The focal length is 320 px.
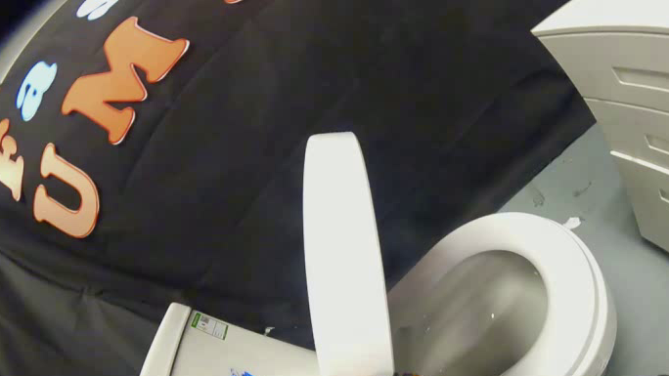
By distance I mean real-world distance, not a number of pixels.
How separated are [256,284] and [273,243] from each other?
217 mm

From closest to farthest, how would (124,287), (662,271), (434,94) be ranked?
(662,271) → (434,94) → (124,287)

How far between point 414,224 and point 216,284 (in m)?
0.77

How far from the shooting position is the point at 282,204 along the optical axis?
3.249ft

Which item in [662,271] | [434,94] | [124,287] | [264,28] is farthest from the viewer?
[124,287]

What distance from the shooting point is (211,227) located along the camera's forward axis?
0.99 metres

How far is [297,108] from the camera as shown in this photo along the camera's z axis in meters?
0.88

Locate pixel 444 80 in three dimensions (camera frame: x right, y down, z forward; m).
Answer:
(0.304, -0.384, 0.876)

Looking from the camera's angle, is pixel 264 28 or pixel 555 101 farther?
pixel 555 101

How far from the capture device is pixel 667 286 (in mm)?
312

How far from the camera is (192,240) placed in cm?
100.0

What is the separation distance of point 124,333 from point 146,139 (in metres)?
0.79

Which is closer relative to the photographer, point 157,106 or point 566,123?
point 157,106

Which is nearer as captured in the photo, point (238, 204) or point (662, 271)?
point (662, 271)

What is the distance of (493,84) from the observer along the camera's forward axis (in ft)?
2.90

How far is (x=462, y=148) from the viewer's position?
0.98 metres

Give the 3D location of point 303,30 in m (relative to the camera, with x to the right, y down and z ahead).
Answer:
(-0.107, -0.510, 0.795)

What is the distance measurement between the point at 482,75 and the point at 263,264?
100.9 centimetres

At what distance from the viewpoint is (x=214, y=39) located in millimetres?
771

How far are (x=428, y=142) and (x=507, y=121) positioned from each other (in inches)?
11.36

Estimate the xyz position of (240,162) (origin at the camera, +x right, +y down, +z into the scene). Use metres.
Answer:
(-0.278, -0.095, 0.921)

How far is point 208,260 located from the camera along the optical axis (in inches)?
41.02

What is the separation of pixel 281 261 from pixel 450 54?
94.0 centimetres
